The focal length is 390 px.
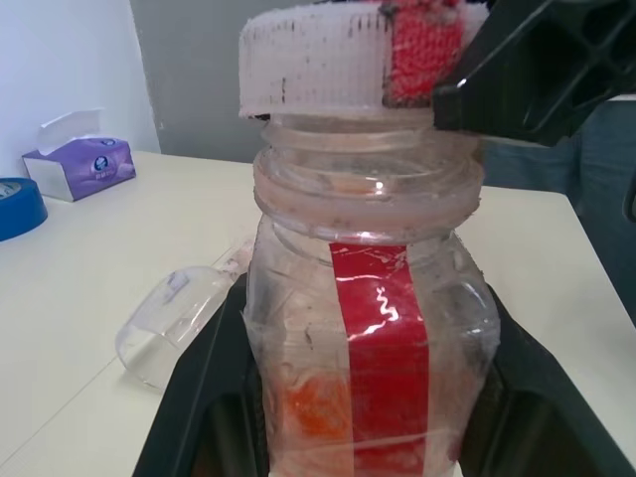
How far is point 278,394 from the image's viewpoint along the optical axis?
0.204 feet

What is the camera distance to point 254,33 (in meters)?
0.060

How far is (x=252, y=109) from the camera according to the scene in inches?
2.48

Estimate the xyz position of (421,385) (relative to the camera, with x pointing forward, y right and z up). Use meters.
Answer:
(0.059, 0.015, -0.021)

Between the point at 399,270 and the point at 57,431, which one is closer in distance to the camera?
the point at 399,270

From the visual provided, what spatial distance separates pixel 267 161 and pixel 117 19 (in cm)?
87.0

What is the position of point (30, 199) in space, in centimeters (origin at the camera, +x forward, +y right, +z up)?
(50.8, -37.6, 5.6)

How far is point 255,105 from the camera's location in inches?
2.46

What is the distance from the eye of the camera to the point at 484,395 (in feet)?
0.203

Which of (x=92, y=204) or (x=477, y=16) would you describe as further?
(x=92, y=204)

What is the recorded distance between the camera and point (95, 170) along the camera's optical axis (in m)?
0.610

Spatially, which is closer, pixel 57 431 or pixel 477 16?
pixel 477 16

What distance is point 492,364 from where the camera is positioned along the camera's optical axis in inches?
2.40

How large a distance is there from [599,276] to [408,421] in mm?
414

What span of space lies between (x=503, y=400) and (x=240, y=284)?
0.163ft

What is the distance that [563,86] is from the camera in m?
0.058

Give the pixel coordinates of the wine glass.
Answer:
(173, 323)

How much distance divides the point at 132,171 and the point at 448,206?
70.9cm
